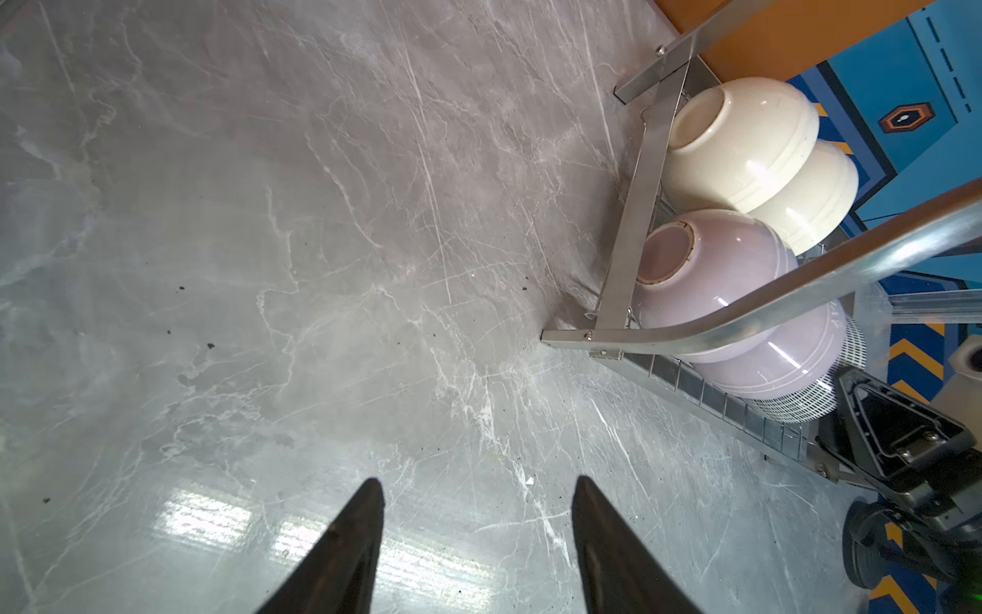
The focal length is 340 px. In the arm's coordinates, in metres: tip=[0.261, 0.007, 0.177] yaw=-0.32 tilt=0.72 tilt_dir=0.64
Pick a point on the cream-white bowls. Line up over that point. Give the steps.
Cream-white bowls: pixel (743, 137)
Going straight down, the gripper lands at: (377, 402)
Error right in the image ≈ 0.239 m
Error up in the image ≈ 0.178 m
Image right, in the arm's axes = (cos(yaw), sin(yaw)) = (cos(-0.32), sin(-0.32)) = (0.949, -0.315)
Image up, in the arm's axes = (-sin(yaw), cos(yaw)) = (0.315, 0.949)
Move = error right × image right + error up × image up = 0.239 × (0.949, -0.315) + 0.178 × (0.315, 0.949) = (0.283, 0.094) m
Target = tip + move = (0.261, 0.007) + (0.283, 0.094) = (0.544, 0.101) m
Distance to move = √(0.283² + 0.094²) = 0.298 m
Lined up already (within 0.02 m)? 0.298 ≥ 0.02, so no
